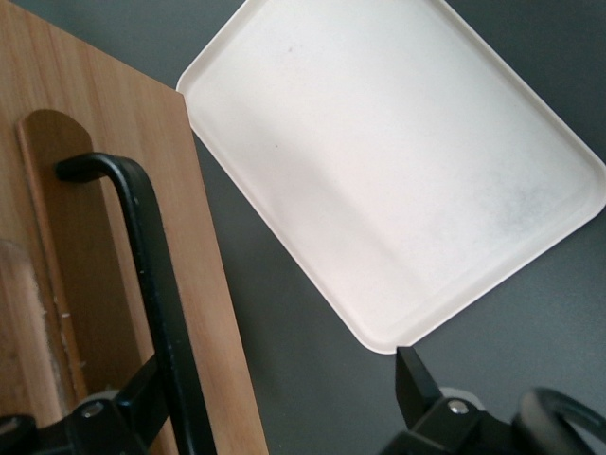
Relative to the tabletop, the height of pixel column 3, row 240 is 0.289 meters.
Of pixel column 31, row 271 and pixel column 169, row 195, pixel column 169, row 195 is lower.
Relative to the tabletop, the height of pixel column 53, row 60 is 0.252 meters.
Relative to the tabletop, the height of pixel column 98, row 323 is 0.267 meters.
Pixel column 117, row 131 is 0.226 meters above the tabletop.
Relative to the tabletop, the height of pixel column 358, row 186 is 0.000 meters.
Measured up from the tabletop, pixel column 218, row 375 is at 0.204 meters.
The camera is 0.376 meters above the tabletop.
